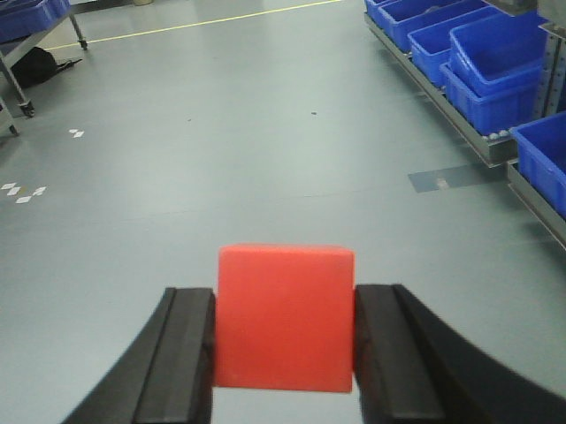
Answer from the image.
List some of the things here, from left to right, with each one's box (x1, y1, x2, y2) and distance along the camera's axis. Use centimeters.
- black bag: [11, 47, 81, 88], 332.3 cm
- metal rack: [364, 13, 516, 167], 150.8 cm
- blue plastic bin: [372, 0, 400, 28], 245.6 cm
- blue plastic bin: [409, 7, 501, 87], 202.8 cm
- blue plastic bin: [440, 64, 539, 135], 148.9 cm
- blue plastic bin: [449, 11, 547, 95], 163.2 cm
- metal rack: [507, 0, 566, 248], 131.5 cm
- blue plastic bin: [511, 113, 566, 218], 131.4 cm

